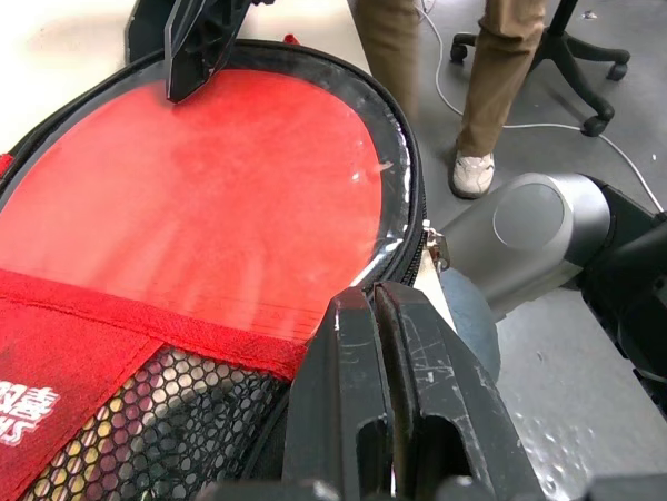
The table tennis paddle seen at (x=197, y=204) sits 15.5 centimetres from the camera.
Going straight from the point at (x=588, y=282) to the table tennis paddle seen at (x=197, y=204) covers 26.0 centimetres.
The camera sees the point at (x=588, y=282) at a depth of 29.1 centimetres.
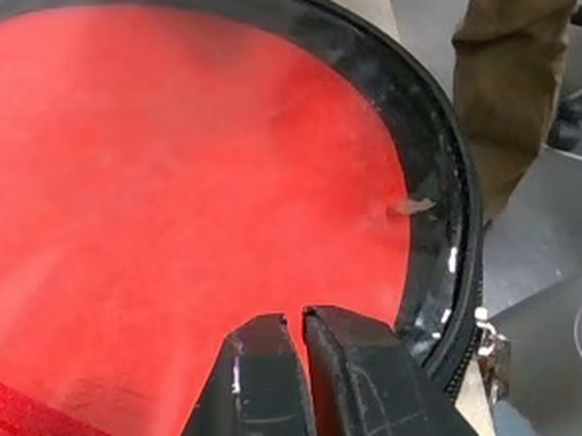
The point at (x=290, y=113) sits 19.9 centimetres from the camera.
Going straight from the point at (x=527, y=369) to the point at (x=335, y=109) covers 20.9 centimetres.
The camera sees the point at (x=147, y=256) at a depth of 16.3 centimetres.
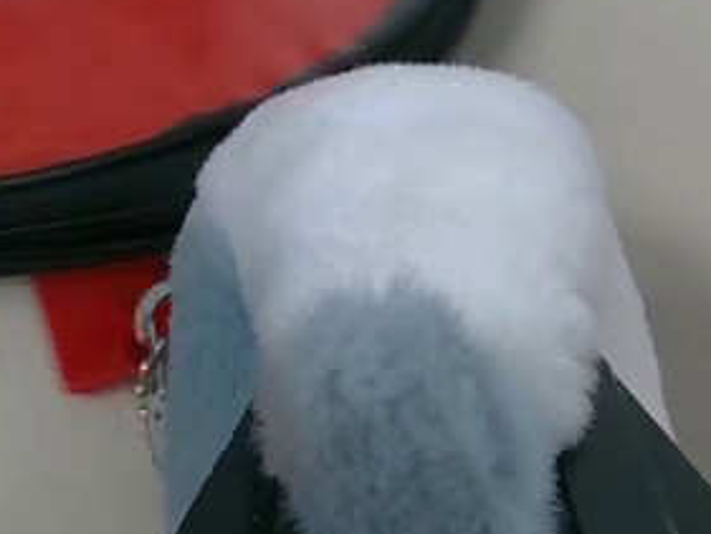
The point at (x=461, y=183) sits 7.8 centimetres from the camera.
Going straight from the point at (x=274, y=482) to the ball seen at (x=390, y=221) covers 2.0 centimetres.
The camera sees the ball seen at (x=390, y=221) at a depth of 7.3 centimetres.
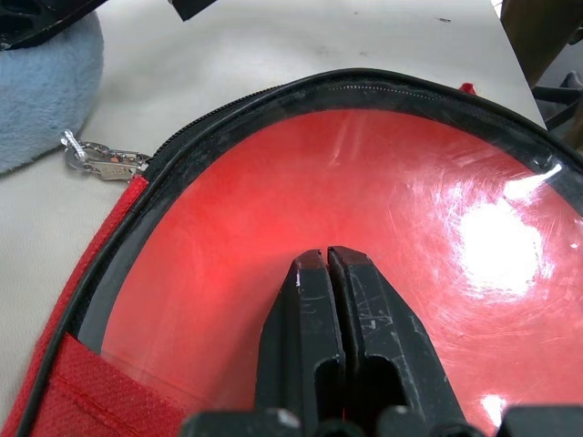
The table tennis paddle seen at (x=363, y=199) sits 12.1 centimetres from the camera.
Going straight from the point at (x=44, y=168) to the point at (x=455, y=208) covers 14.8 centimetres.
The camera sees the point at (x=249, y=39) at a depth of 18.6 centimetres.
